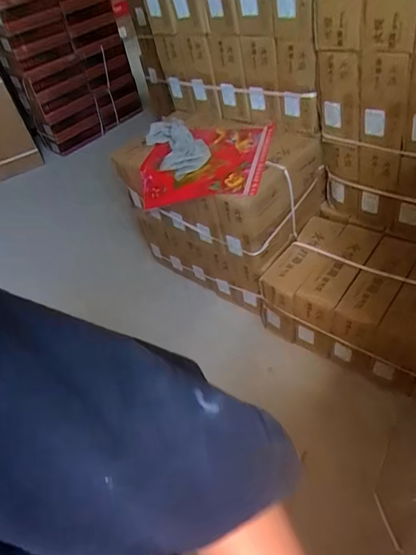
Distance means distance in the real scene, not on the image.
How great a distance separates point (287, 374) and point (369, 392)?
0.297 metres

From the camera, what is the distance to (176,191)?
1339 millimetres

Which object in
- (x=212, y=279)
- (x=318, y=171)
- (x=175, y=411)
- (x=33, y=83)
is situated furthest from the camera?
(x=33, y=83)

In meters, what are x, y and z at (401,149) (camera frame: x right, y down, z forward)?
(0.574, -0.380, 1.203)

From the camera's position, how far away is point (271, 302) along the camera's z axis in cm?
144.0

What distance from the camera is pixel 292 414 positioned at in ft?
5.064

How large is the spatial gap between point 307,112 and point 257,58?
0.799 feet

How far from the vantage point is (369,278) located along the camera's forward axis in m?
1.288

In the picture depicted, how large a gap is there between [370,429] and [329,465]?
20.1 cm

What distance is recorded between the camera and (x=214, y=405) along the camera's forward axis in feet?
0.711

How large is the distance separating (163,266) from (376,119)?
1.040m

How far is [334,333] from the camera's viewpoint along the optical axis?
51.96 inches

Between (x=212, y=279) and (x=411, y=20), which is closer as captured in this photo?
(x=411, y=20)

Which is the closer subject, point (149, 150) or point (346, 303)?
point (346, 303)

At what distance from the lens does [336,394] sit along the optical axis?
146.2 cm

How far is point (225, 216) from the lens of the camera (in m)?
1.286

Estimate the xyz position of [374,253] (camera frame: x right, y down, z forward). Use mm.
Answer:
(589, -86, 1437)

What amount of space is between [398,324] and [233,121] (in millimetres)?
902

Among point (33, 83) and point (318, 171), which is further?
point (33, 83)

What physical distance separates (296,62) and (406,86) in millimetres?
353

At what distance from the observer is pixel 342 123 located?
129.6 centimetres

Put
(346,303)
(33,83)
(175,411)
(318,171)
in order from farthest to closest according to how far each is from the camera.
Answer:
(33,83)
(318,171)
(346,303)
(175,411)

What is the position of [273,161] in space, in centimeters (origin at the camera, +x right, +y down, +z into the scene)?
(21.0, -37.0, 129.7)
